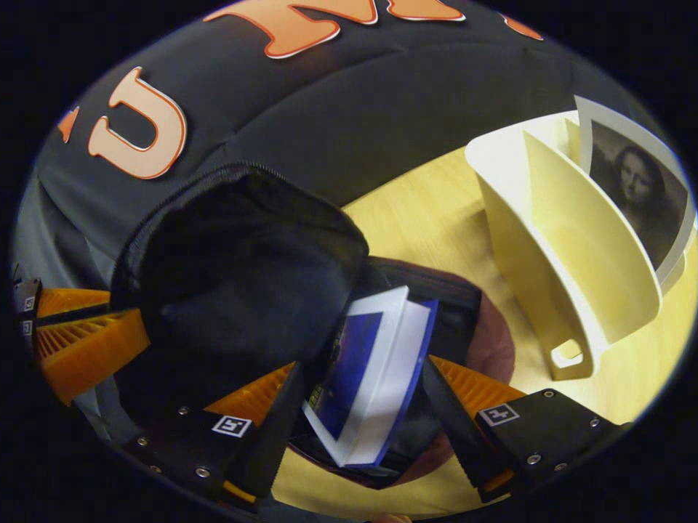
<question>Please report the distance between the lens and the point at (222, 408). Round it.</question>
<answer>0.07 m</answer>
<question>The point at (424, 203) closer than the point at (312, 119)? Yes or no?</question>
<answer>No</answer>
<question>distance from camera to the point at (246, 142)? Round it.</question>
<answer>0.33 m</answer>
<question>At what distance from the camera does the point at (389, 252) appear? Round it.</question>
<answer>0.41 m</answer>
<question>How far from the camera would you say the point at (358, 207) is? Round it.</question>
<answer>0.53 m</answer>
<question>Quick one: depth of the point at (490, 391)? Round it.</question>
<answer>0.08 m</answer>
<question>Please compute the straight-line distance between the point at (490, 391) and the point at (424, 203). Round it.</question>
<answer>0.40 m</answer>
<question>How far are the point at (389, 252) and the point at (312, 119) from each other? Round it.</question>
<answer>0.30 m</answer>
